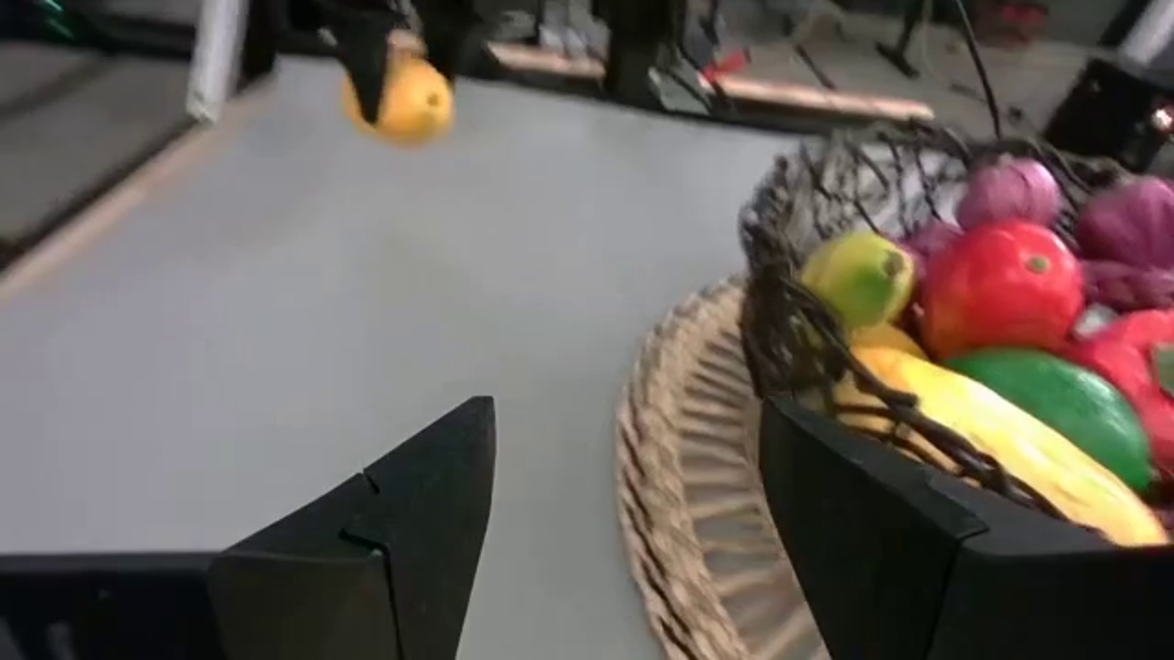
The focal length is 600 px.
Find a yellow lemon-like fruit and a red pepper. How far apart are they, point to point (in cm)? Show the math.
Yellow lemon-like fruit: pixel (413, 121), depth ≈ 40.4 cm
Red pepper: pixel (1127, 351), depth ≈ 24.4 cm
Offset in the image plane ≈ 37.0 cm
Depth offset = 40.4 - 24.4 = 16.0 cm
Distance = √(offset in the image plane² + depth offset²) = √(37.0² + 16.0²) = 40.3 cm
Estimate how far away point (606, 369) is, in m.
0.328
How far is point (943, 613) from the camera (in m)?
0.061
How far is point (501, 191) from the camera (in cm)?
46.0
